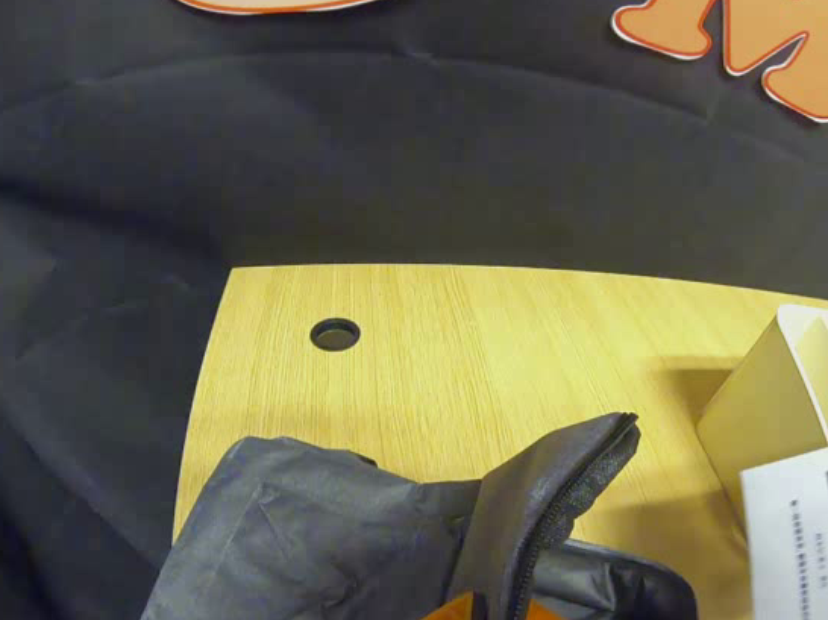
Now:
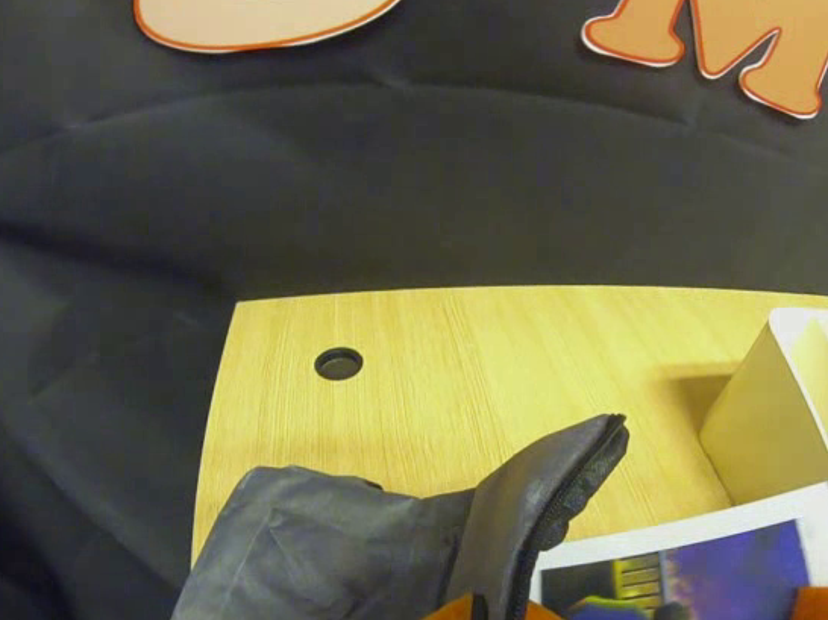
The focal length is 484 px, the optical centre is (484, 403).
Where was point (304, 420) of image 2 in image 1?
[296, 390]
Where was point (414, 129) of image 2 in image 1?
[433, 102]
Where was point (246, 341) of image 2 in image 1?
[240, 307]
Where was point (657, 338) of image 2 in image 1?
[658, 329]
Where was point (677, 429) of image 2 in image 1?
[675, 420]
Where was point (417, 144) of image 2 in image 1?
[434, 117]
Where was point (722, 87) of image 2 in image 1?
[744, 84]
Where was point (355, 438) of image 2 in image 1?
[349, 411]
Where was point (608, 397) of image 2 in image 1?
[608, 385]
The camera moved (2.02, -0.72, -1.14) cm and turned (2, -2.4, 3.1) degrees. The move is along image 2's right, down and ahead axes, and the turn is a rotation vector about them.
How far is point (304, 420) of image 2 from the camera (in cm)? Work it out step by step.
In image 1: (296, 390)
Lens distortion: too large to triangulate
Depth by eye ≈ 49.9 cm
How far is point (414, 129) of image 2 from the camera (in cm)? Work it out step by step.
In image 1: (433, 102)
Lens distortion: too large to triangulate
Depth by eye ≈ 44.9 cm
